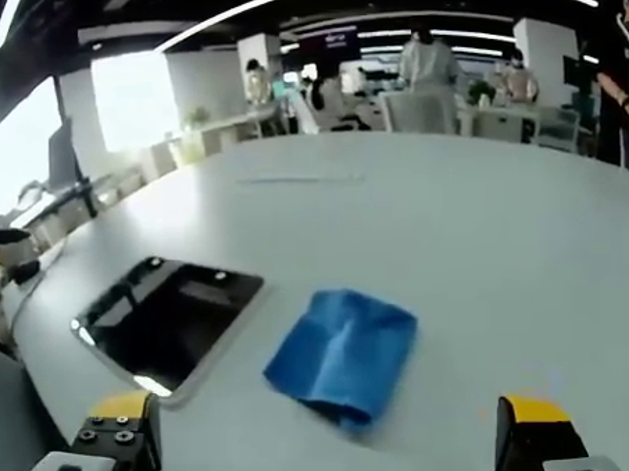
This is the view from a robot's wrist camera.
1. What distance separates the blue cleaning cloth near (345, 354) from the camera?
It's 182 millimeters away.
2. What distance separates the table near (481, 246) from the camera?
It's 305 millimeters away.
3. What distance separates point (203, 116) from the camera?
It's 4100 millimeters away.
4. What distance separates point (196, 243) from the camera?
It's 408 millimeters away.
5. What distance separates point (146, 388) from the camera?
It's 184 millimeters away.
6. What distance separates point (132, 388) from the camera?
It's 189 millimeters away.
